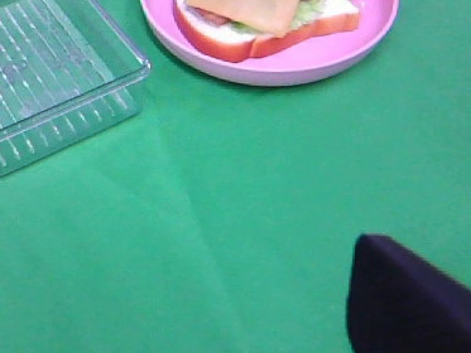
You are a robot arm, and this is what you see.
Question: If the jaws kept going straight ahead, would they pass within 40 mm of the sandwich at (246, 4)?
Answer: nope

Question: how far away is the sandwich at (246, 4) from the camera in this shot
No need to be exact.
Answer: 494 mm

